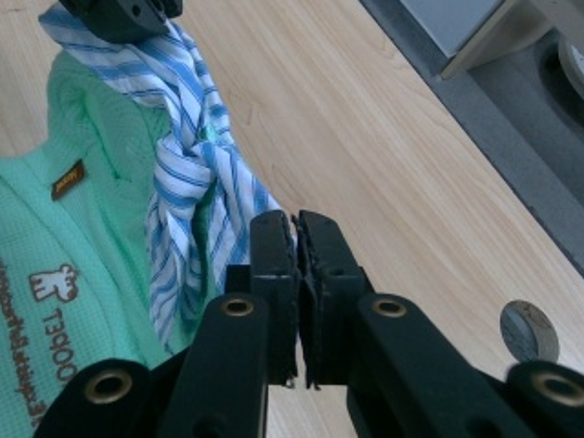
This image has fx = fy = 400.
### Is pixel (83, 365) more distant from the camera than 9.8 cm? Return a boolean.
True

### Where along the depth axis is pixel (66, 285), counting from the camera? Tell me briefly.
The image puts pixel (66, 285) at a depth of 20.3 cm.

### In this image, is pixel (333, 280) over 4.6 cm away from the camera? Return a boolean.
True

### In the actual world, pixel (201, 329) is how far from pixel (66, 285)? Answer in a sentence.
Measured in 3D, the distance from pixel (201, 329) to pixel (66, 285) is 17.8 cm.

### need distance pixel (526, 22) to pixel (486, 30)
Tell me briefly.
Pixel (526, 22) and pixel (486, 30) are 24.1 cm apart.

